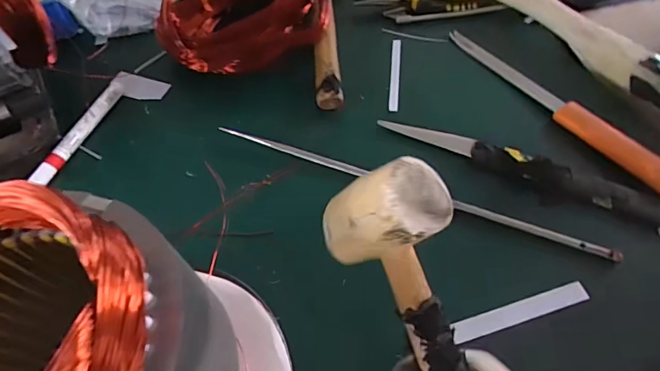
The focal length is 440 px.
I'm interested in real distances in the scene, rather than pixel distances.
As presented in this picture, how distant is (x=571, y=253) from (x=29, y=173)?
485 mm

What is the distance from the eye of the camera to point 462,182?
1.279 feet

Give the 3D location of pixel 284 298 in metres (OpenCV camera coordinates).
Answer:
(-0.035, 0.089, 0.347)

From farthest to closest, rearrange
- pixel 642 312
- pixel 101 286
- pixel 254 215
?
pixel 254 215 → pixel 642 312 → pixel 101 286

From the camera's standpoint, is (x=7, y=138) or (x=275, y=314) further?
(x=7, y=138)

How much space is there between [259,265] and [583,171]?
28.9cm

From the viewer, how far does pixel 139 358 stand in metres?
0.176

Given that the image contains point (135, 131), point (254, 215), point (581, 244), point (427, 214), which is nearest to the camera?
point (427, 214)

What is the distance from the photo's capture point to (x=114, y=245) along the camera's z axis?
0.187 meters

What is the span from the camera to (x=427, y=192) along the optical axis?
0.702 ft

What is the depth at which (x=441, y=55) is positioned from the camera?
0.484 metres

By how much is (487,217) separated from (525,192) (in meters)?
0.039

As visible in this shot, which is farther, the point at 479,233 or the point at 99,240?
the point at 479,233

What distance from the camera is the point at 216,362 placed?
10.90 inches

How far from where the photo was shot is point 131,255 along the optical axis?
0.190m

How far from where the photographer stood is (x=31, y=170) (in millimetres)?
420

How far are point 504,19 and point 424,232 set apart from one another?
41.9 cm

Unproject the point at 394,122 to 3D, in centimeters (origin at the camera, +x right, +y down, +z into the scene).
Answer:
(6.3, -6.2, 43.2)

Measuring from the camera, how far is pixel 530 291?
1.128 feet

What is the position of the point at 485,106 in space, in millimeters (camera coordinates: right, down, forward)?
(157, -80, 447)

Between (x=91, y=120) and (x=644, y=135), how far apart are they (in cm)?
54.1

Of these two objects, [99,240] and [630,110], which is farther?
[630,110]

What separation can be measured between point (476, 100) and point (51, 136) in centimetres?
41.9
